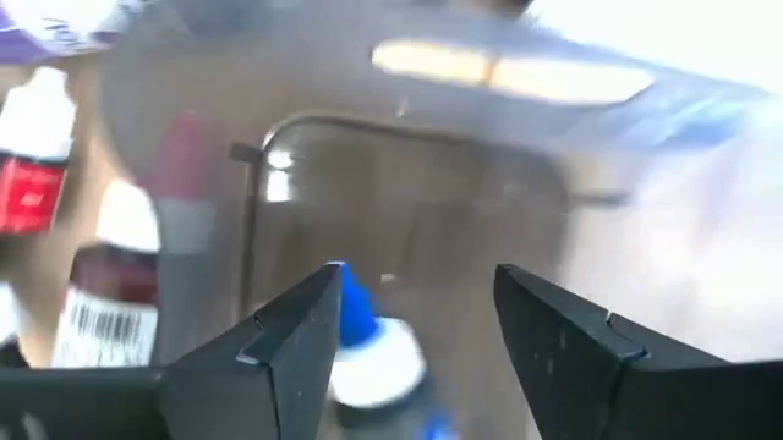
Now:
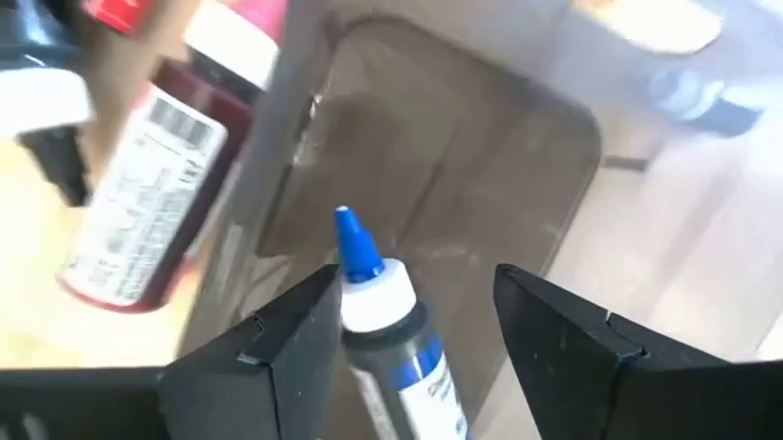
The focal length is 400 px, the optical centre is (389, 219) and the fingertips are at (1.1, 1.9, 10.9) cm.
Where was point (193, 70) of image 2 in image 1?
[107, 257]
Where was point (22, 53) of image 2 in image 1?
out of view
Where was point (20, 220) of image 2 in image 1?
out of view
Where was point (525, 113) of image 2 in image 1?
[484, 170]
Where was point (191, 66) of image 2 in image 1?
[103, 255]
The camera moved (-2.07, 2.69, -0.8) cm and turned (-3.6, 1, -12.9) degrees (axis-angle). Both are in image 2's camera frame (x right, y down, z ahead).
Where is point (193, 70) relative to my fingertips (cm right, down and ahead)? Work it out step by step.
Match in image 1: (107, 257)
Lens distortion: small
Without the rotation = (107, 257) rotated by (3.6, -1, 12.9) degrees = (98, 167)
Parallax in y = 167 − 70 = 97 px
Pixels from centre = 167 − 219 = -52 px
Depth = (focal length × move down − pixels from centre × move ahead) / parallax = (400 × 2.69 − (-52) × (-0.8)) / 97 = (1076 − 41.6) / 97 = 1034.4 / 97 = 10.7 cm
Right of the camera = (x − centre x) × depth / focal length = (193 − 389) × 10.7 / 400 = -5.2 cm
Down from the camera = (y − centre y) × depth / focal length = (70 − 219) × 10.7 / 400 = -4.0 cm
From the fingertips = (right, down, depth) − fingertips = (-5.2, -4.0, 10.7) − (1.1, 1.9, 10.9) = (-6.3, -5.9, -0.2) cm
Between the fingers? no
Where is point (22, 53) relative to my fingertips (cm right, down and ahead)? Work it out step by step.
Match in image 1: out of view, so can't triangulate
Estimated depth ≈ 11.1 cm
Right of the camera = (x − centre x) × depth / focal length = (22 − 389) × 11.1 / 400 = -10.2 cm
Down from the camera = (y − centre y) × depth / focal length = (53 − 219) × 11.1 / 400 = -4.6 cm
From the fingertips = (right, down, depth) − fingertips = (-10.2, -4.6, 11.1) − (1.1, 1.9, 10.9) = (-11.3, -6.5, 0.2) cm
Between the fingers? no
